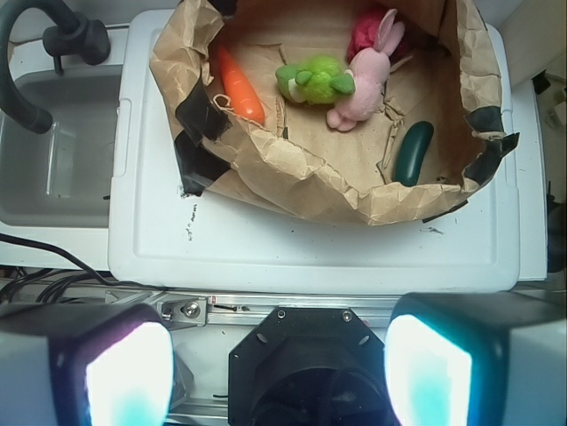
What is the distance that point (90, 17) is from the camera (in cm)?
31.4

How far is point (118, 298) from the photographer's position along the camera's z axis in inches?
12.19

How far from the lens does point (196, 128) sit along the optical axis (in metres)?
0.200

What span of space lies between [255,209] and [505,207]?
270 mm

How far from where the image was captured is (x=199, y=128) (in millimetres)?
200

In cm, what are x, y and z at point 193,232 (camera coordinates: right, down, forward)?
(-7.9, 1.5, 30.1)

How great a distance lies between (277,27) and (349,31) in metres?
0.075

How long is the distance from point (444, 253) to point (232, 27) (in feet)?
1.045

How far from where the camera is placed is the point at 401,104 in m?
0.304

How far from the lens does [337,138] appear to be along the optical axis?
0.986ft

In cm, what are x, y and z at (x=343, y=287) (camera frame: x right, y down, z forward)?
(7.4, 7.0, 29.3)

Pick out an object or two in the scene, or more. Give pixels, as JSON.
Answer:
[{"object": "grey sink-like tub", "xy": [52, 161]}, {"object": "black hose", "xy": [10, 91]}]

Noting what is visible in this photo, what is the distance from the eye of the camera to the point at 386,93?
0.996 feet

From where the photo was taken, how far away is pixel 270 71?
30.3cm

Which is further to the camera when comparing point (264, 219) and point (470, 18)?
point (264, 219)

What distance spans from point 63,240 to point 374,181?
35.6 centimetres
